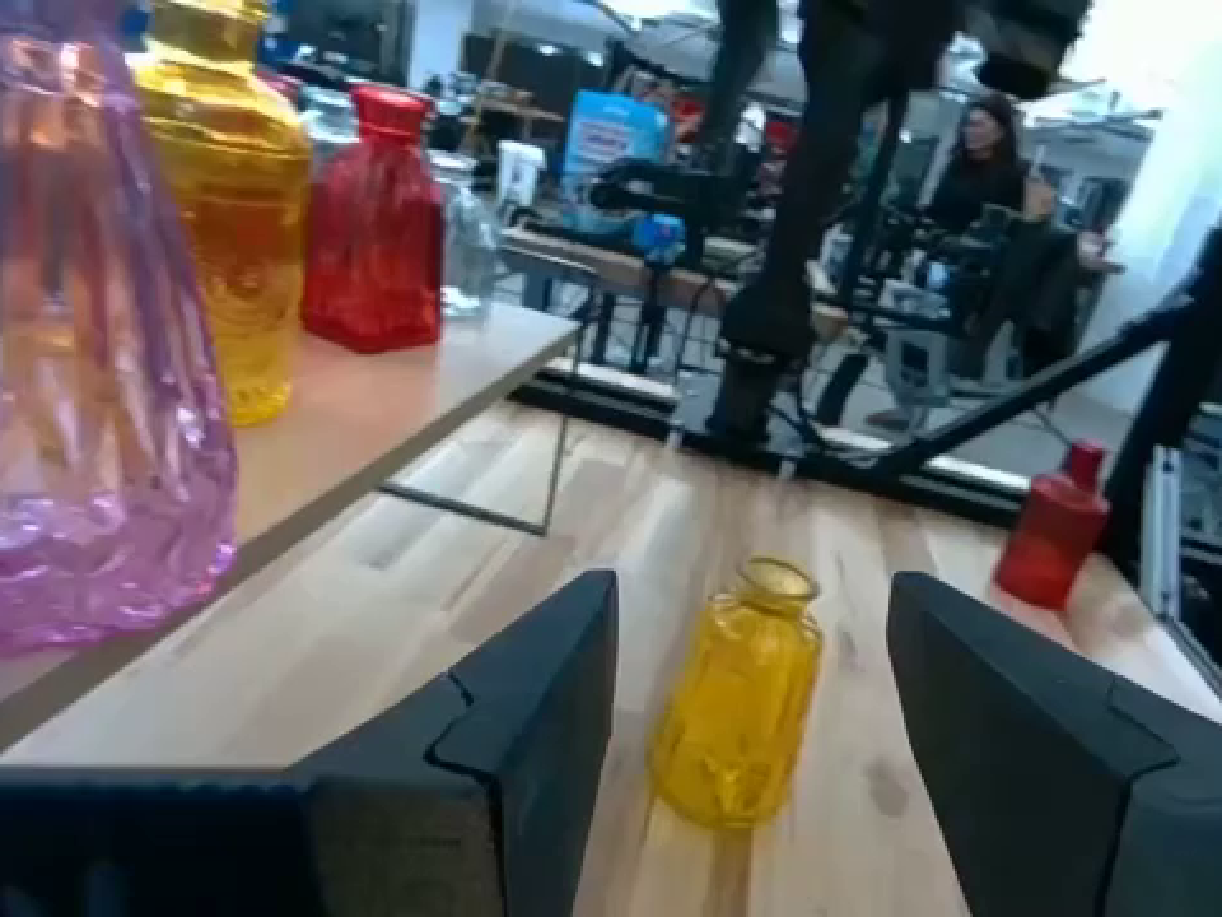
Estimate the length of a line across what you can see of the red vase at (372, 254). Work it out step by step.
True size ≈ 11.0 cm
Endpoints: (372, 87), (372, 350)
Size in pixels = 350 - 87 = 263 px
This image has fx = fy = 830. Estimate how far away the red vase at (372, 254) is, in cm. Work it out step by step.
Distance = focal length * true size / size in pixels = 830 * 11.0 / 263 = 34.7 cm
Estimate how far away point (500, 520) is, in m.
0.560
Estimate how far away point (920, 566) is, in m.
0.648
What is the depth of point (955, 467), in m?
0.856
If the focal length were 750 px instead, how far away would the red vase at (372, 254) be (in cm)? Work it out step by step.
Distance = focal length * true size / size in pixels = 750 * 11.0 / 263 = 31.4 cm
